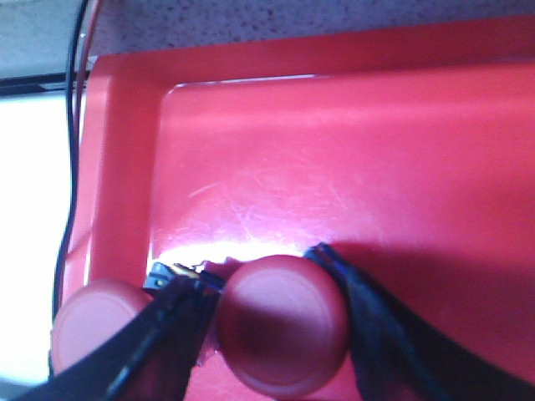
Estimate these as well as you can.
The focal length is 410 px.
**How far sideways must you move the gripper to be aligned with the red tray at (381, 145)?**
0.049 m to the right, approximately.

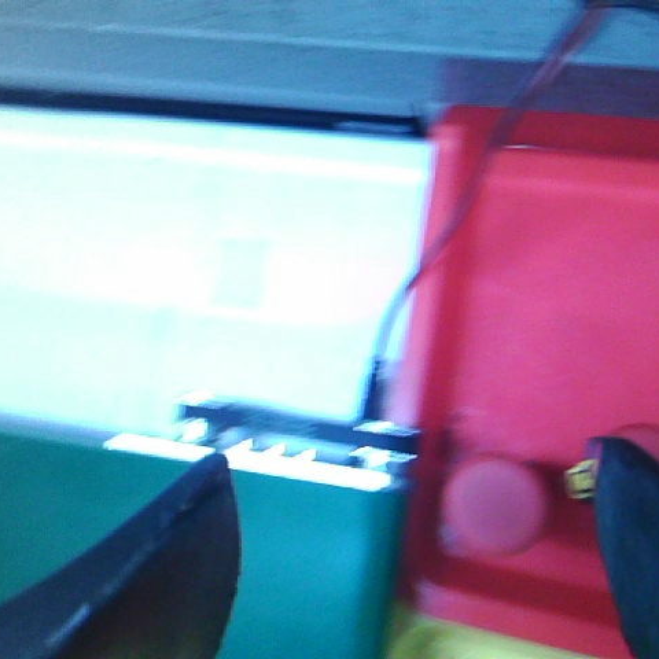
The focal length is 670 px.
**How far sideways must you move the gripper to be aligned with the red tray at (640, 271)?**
0.111 m to the right, approximately.

